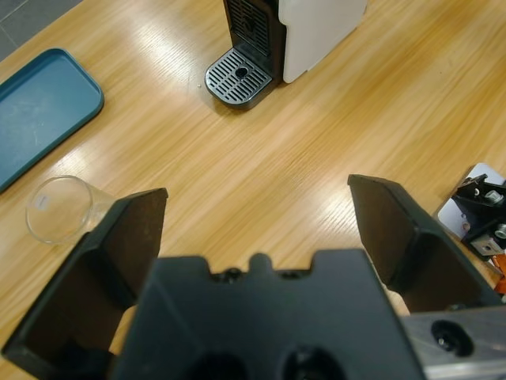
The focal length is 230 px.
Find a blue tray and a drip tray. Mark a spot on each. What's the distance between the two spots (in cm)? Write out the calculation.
Blue tray: pixel (50, 98), depth ≈ 36.1 cm
Drip tray: pixel (236, 81), depth ≈ 33.4 cm
Gap in the image plane ≈ 29.5 cm
Depth gap = 36.1 - 33.4 = 2.7 cm
Straight-line distance = √(gap in the image plane² + depth gap²) = √(29.5² + 2.7²) = 29.6 cm
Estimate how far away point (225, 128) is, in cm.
34.4
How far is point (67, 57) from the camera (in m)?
0.376
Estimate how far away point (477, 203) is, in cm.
27.7
